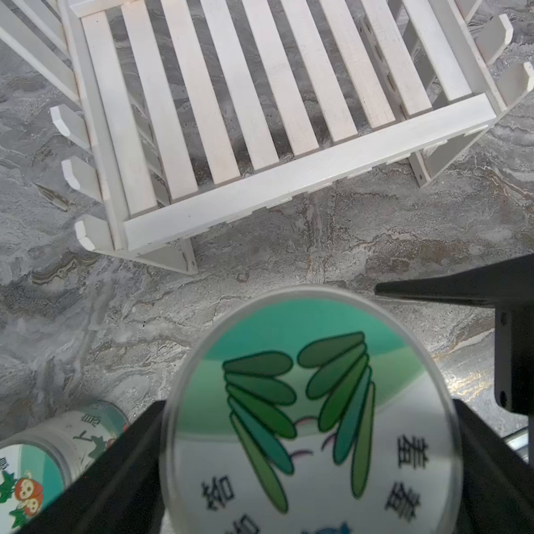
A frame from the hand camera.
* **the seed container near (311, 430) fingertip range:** 0.015 m
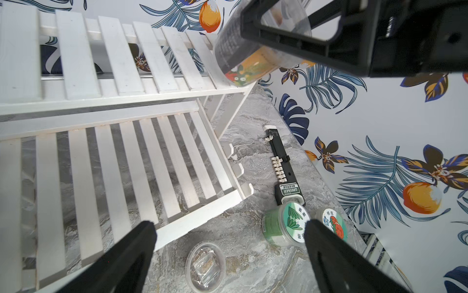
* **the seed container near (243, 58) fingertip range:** 0.141 m
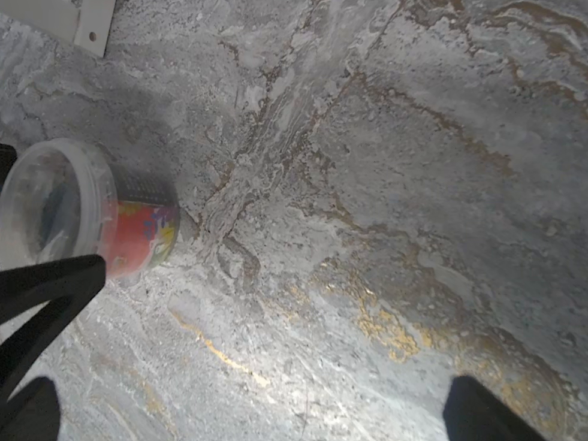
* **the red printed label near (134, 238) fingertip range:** 0.122 m
